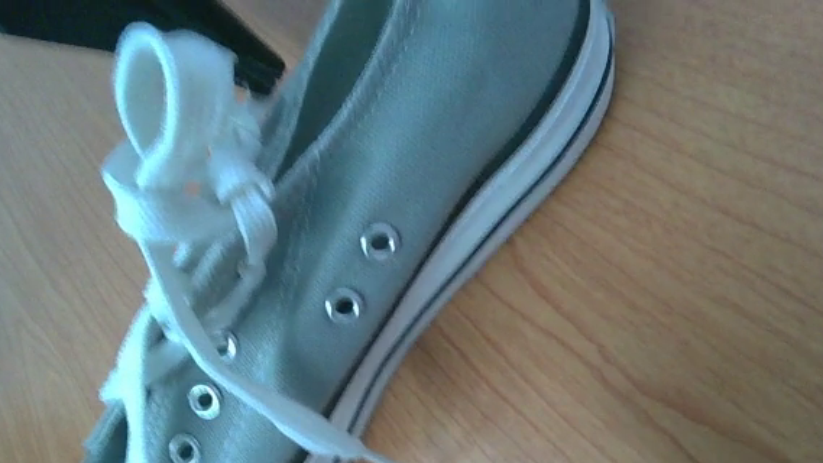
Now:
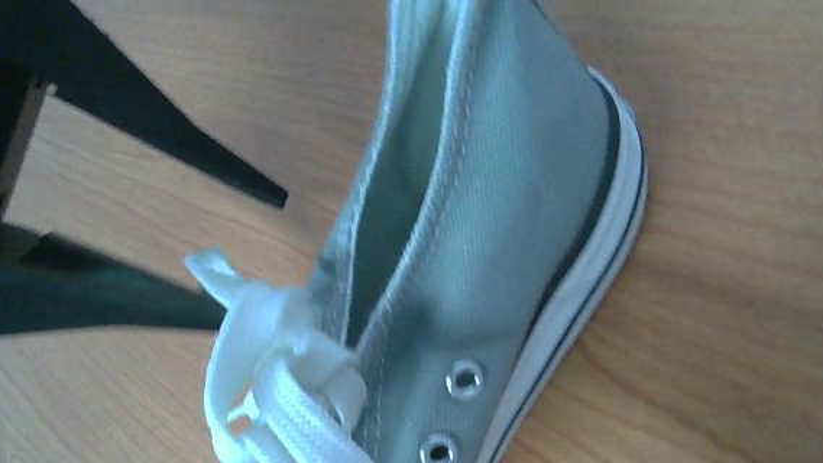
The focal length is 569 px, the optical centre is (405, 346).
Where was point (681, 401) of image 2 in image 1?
[584, 312]
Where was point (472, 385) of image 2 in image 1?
[386, 250]
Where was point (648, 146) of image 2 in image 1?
[623, 62]
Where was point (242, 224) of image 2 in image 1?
hidden
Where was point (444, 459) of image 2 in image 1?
[348, 313]
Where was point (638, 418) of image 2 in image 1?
[543, 321]
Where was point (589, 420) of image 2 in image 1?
[501, 315]
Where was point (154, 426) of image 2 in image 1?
[121, 258]
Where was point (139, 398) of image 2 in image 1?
[112, 230]
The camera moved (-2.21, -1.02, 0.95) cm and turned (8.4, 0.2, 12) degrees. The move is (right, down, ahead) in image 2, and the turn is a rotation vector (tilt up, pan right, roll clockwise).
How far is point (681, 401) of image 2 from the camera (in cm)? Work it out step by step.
In image 1: (584, 312)
Lens distortion: small
With the camera's turn undone = (584, 312) rotated by (-8.4, -0.2, -12) degrees = (579, 359)
Parallax in x = 579 - 681 = -102 px
Pixels from centre = 579 - 405 = 174 px
Depth = (focal length * move right - pixels from centre * move ahead) / parallax = (569 * (-2.21) - 174 * 0.95) / (-102) = (-1257.49 - 165.3) / (-102) = -1422.79 / (-102) = 13.9 cm
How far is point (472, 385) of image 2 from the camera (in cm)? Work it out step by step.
In image 1: (386, 250)
Lens distortion: small
With the camera's turn undone = (386, 250) rotated by (-8.4, -0.2, -12) degrees = (374, 340)
Parallax in x = 374 - 472 = -98 px
Pixels from centre = 374 - 405 = -31 px
Depth = (focal length * move right - pixels from centre * move ahead) / parallax = (569 * (-2.21) - (-31) * 0.95) / (-98) = (-1257.49 - (-29.45)) / (-98) = -1228.04 / (-98) = 12.5 cm
